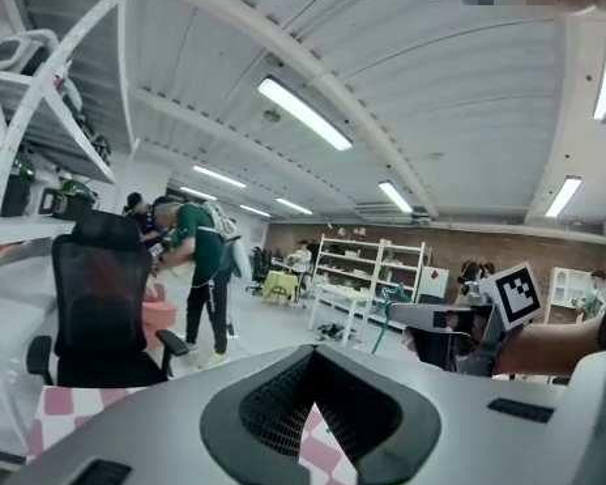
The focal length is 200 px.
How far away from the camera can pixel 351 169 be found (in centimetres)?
332.1

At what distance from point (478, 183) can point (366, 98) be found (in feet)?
7.418

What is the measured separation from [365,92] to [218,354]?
288.7 centimetres

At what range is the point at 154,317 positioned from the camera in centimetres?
116.5

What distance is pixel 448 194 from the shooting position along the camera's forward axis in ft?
10.038

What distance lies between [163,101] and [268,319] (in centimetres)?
374.1

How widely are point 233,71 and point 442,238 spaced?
460.7 centimetres

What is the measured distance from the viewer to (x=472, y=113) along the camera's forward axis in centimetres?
136.3

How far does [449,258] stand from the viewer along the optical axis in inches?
136.40

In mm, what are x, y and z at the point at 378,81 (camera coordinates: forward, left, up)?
(1487, -689, 1520)

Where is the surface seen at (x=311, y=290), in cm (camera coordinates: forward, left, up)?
(485.3, -20.8, -121.7)

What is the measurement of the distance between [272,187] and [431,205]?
12.571 ft

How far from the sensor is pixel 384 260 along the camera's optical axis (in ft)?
14.403

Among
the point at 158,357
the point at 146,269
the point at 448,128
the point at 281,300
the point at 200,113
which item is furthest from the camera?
the point at 281,300

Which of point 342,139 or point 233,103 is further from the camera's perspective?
point 233,103

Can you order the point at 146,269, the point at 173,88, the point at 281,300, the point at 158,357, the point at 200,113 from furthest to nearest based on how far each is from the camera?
1. the point at 281,300
2. the point at 200,113
3. the point at 173,88
4. the point at 158,357
5. the point at 146,269

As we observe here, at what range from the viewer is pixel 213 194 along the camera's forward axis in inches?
195.55

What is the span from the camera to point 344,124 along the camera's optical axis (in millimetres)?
2252

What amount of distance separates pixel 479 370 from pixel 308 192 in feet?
16.192

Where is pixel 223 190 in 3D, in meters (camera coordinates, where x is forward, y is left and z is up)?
(4.998, 2.104, 1.393)

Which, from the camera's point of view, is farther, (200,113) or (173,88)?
(200,113)

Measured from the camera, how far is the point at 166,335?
2.587 feet

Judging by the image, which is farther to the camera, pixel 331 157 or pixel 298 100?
pixel 331 157
